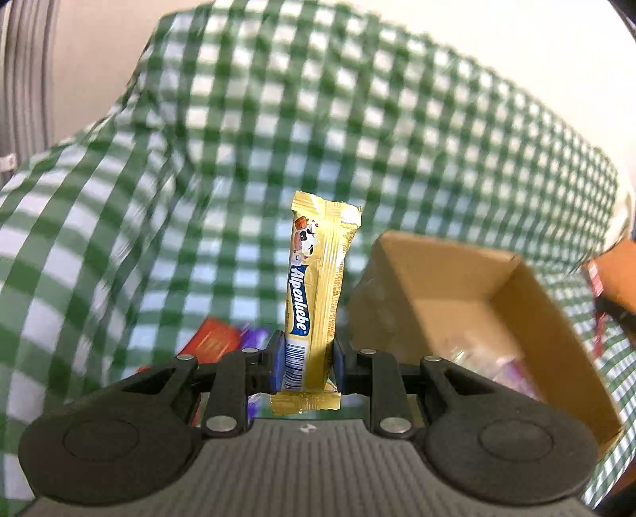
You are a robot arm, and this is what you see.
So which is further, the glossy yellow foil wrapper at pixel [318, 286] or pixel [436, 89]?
pixel [436, 89]
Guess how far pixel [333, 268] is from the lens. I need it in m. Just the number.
0.132
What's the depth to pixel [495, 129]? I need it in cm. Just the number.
50.1
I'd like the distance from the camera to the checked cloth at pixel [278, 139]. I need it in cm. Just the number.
46.2
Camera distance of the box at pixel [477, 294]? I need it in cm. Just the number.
44.1
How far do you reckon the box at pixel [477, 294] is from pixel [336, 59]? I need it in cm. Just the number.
46.6
